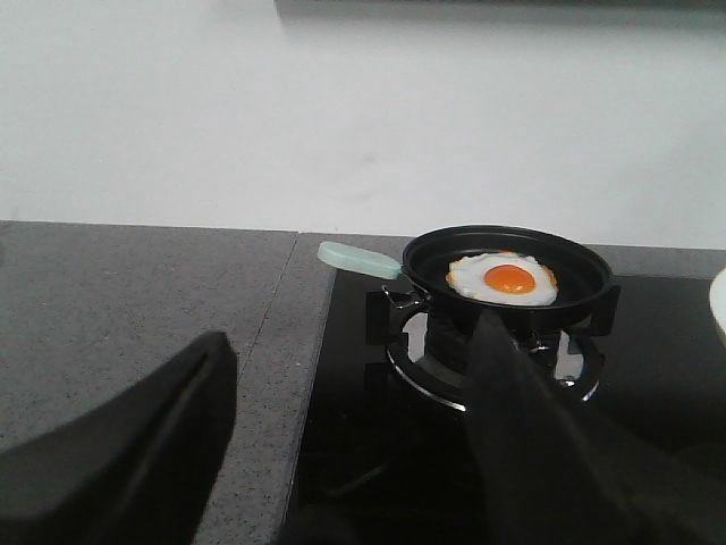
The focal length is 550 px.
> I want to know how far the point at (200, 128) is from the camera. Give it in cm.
69.3 cm
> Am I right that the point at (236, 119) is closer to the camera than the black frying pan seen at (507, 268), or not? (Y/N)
N
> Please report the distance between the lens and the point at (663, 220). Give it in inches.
28.6 in
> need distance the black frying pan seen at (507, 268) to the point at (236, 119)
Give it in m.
0.393 m
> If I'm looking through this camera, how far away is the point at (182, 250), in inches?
27.0 in
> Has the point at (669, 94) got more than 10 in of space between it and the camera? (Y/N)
Y
